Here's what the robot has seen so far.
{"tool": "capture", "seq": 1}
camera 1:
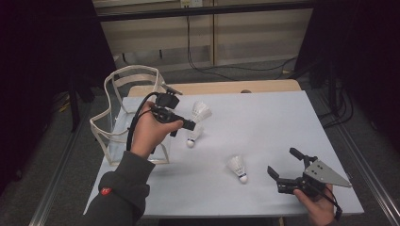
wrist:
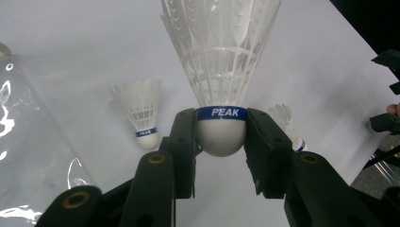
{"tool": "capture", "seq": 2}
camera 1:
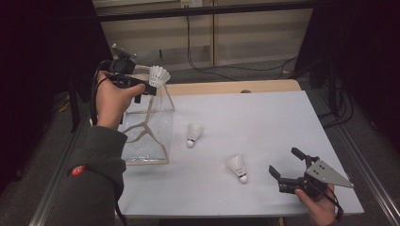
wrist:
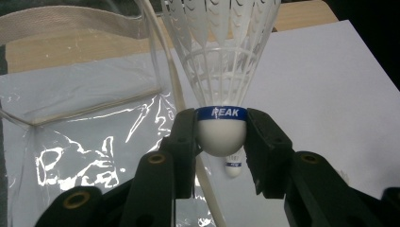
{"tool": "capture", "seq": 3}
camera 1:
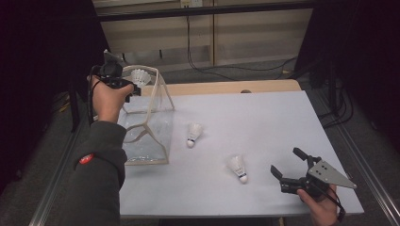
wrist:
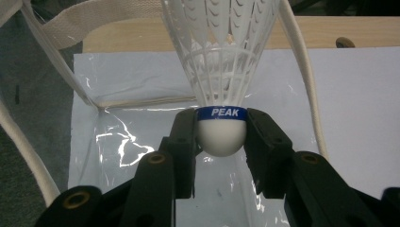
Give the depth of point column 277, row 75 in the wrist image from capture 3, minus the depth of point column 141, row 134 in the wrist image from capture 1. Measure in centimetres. 14.2
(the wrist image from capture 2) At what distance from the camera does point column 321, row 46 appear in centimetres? 50.5
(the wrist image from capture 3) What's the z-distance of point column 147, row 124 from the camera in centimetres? 31.5
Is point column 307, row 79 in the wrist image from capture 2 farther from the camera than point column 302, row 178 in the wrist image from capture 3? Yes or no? yes
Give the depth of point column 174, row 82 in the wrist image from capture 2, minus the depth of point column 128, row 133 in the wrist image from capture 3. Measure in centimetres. -16.2
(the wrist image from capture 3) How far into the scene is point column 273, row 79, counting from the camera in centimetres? 37.5
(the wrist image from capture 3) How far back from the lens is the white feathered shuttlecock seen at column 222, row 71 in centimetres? 9.1
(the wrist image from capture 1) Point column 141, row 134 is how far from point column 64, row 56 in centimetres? 14.7
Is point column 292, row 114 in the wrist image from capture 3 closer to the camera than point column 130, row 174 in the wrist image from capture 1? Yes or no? no
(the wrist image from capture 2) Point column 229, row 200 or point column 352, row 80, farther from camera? point column 352, row 80
